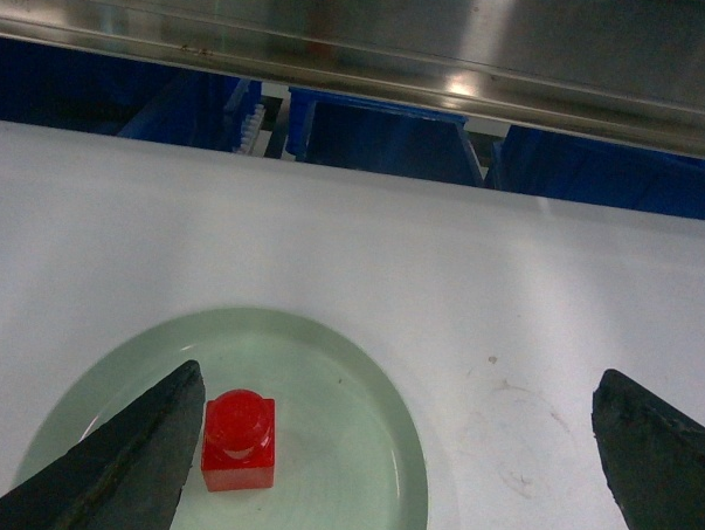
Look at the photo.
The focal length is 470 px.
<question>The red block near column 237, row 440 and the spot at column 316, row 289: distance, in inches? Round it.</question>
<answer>5 in.</answer>
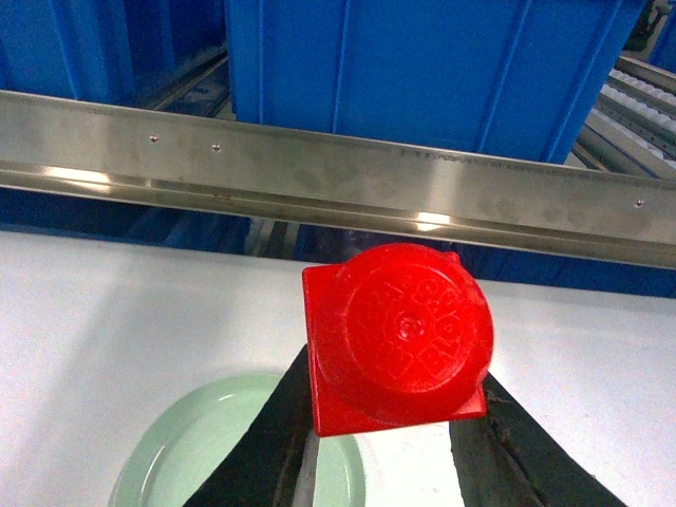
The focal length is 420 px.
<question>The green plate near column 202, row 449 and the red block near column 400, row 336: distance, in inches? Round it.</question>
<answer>13 in.</answer>
